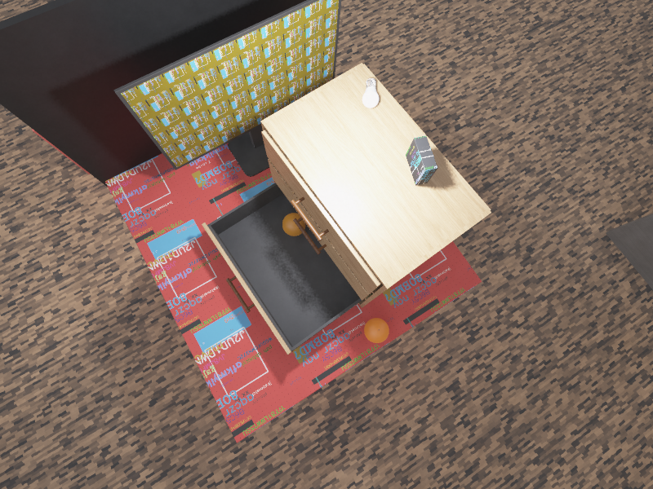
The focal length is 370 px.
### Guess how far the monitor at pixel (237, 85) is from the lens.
1.02 m

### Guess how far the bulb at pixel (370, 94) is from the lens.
0.90 m

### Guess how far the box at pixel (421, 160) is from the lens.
0.81 m

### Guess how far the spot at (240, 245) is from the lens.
1.25 m

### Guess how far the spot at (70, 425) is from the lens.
1.74 m

